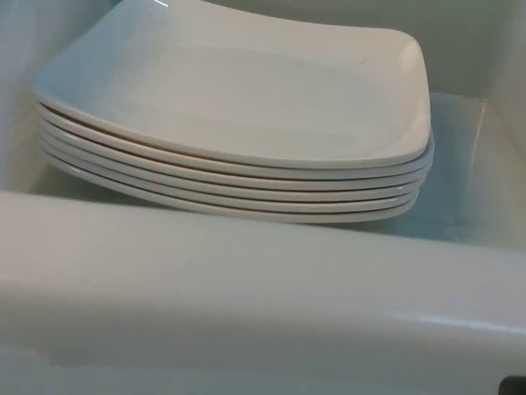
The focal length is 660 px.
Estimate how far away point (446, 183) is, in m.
0.48
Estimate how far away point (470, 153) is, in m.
0.52
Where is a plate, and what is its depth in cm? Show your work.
Pixel: (214, 81)
Opposite edges: (61, 53), (429, 115)
Span in the image = √((429 − 61)² + (115 − 53)²) = 373 px
Physical span ≈ 23.3 cm
Distance = focal length × physical span ÷ span in the image = 660 × 23.3 ÷ 373 = 41.2 cm
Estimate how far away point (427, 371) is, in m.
0.14
